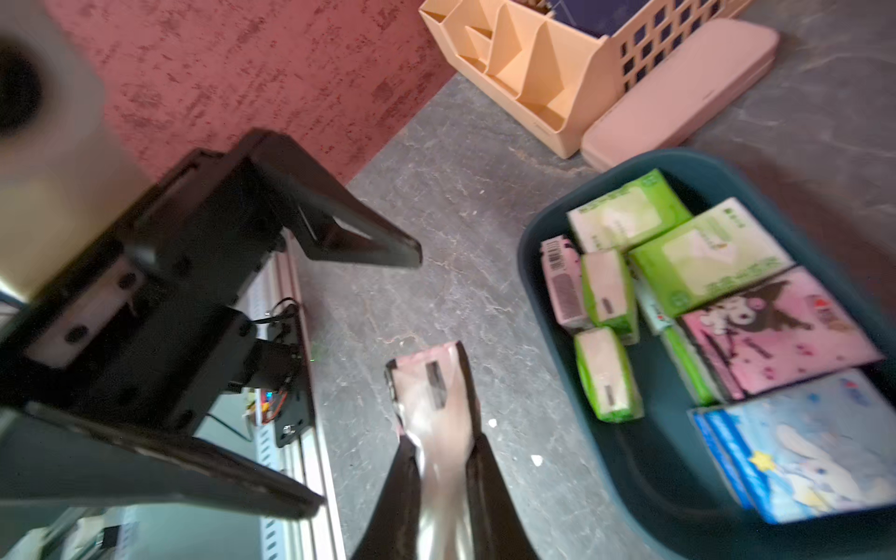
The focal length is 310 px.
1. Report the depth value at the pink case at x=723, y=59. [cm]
Maybe 28.3 cm.
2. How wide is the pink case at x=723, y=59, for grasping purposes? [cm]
About 7.2 cm.
